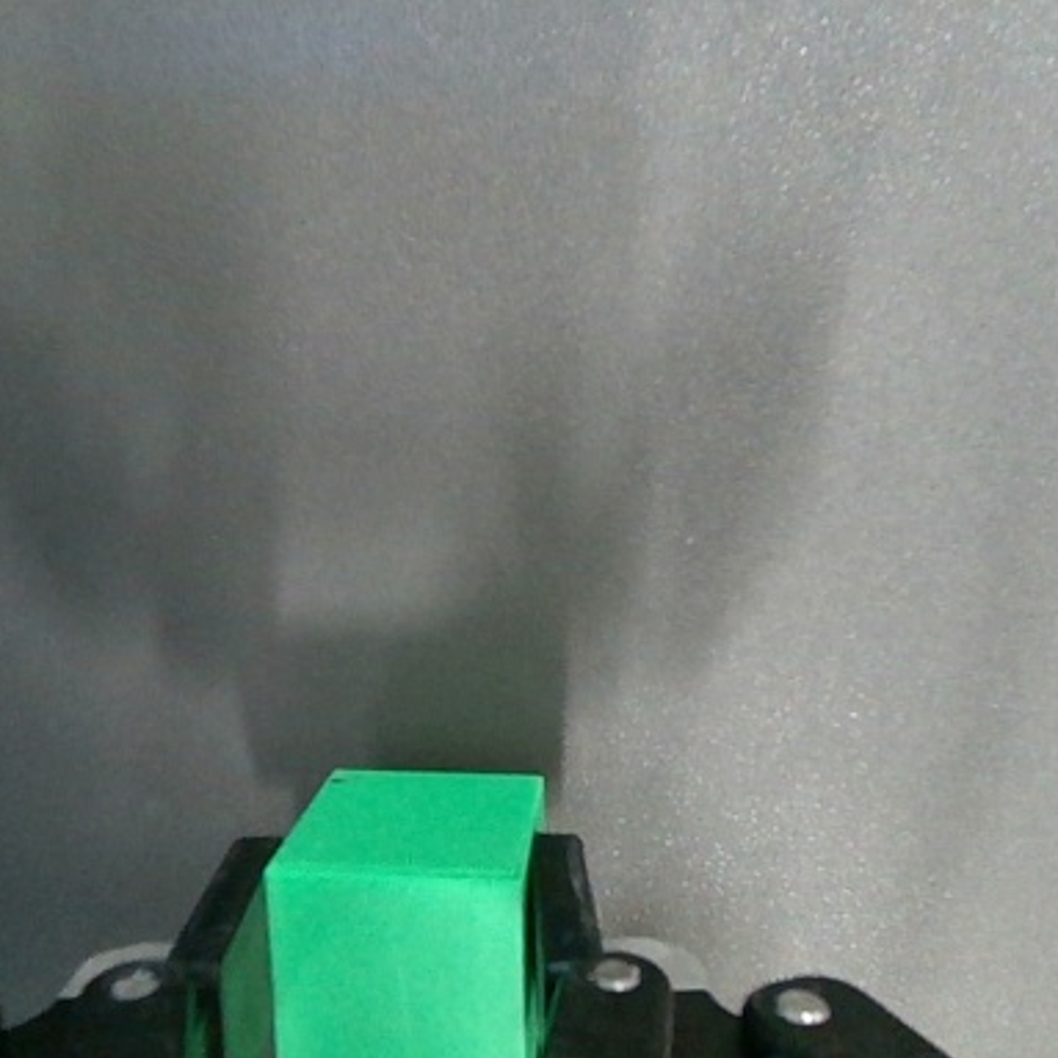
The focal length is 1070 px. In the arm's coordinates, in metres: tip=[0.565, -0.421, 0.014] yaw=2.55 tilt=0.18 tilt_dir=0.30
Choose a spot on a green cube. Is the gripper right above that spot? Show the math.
Green cube: pixel (407, 946)
Where the gripper would land: (408, 944)
Error right in the picture ≈ 0.006 m
Error up in the picture ≈ 0.018 m
Picture right, in the arm's axes = (cos(yaw), sin(yaw)) = (cos(2.55), sin(2.55)) = (-0.830, 0.558)
Picture up, in the arm's axes = (-sin(yaw), cos(yaw)) = (-0.558, -0.830)
Move = error right × picture right + error up × picture up = 0.006 × (-0.830, 0.558) + 0.018 × (-0.558, -0.830) = (-0.015, -0.012) m
Goal = tip + move = (0.565, -0.421) + (-0.015, -0.012) = (0.550, -0.433) m
Distance to move = √((-0.015)² + (-0.012)²) = 0.019 m
Lined up (within 0.02 m)? 0.019 < 0.02, so yes
